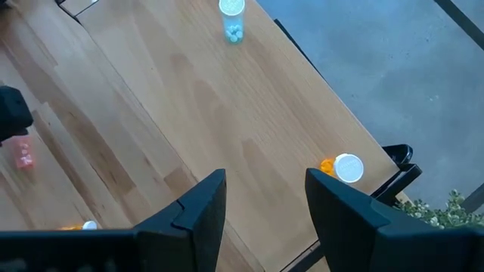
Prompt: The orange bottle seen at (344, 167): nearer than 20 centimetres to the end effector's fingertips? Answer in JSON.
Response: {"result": true}

